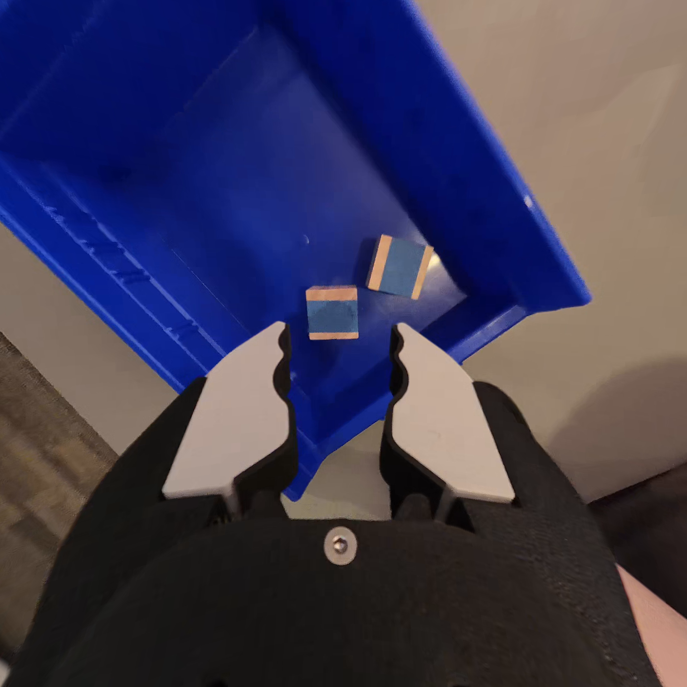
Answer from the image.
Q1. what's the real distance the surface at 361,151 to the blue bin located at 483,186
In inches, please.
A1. 4.4 in

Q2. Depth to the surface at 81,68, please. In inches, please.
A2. 6.3 in

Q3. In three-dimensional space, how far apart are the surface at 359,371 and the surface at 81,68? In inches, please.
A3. 10.5 in

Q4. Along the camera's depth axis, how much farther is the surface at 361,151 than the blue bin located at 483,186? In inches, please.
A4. 2.7 in

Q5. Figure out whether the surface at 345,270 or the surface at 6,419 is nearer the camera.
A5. the surface at 345,270

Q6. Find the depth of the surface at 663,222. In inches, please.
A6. 9.2 in

